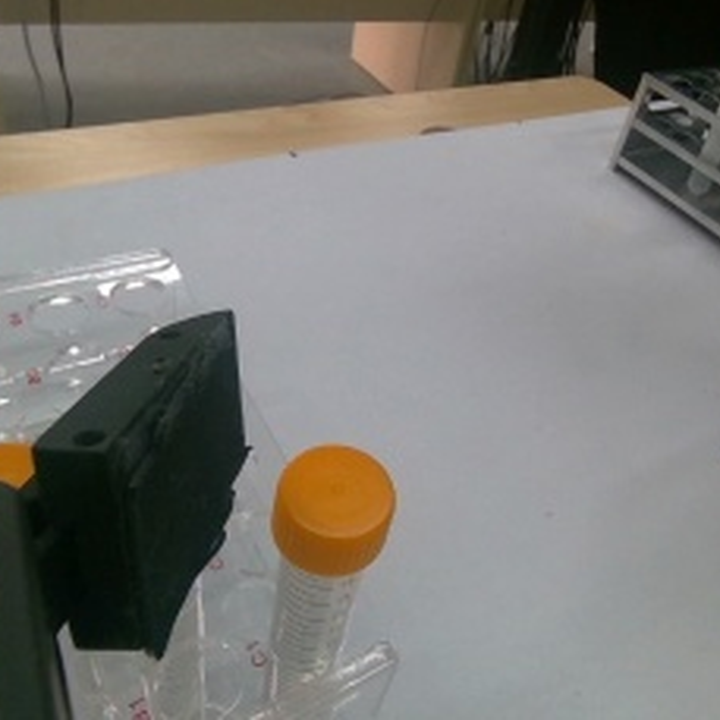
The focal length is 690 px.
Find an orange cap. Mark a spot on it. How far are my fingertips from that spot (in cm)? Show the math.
Where the fingertips would meet: at (478, 354), depth ≈ 11.2 cm
Orange cap: at (331, 517), depth ≈ 11.4 cm
Ahead = object depth − fingertip depth = 11.4 − 11.2 = 0.2 cm
Right of the fingertips ≈ -2.4 cm
Down from the fingertips ≈ 2.7 cm
Total distance = √(ahead² + right² + down²) = √(0.2² + (-2.4)² + 2.7²) = 3.6 cm
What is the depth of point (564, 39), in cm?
150.3
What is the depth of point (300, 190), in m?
0.410
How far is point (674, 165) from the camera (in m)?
0.488
